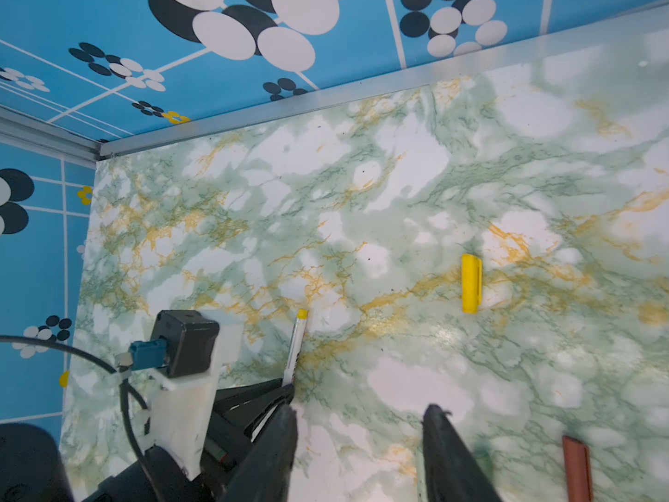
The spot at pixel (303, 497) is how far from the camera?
About 28.8 centimetres

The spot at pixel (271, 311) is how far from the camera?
About 32.7 centimetres

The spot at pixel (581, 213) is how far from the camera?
About 20.0 centimetres

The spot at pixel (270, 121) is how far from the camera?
About 37.2 centimetres

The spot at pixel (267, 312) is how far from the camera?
About 32.9 centimetres

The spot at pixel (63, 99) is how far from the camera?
About 44.8 centimetres

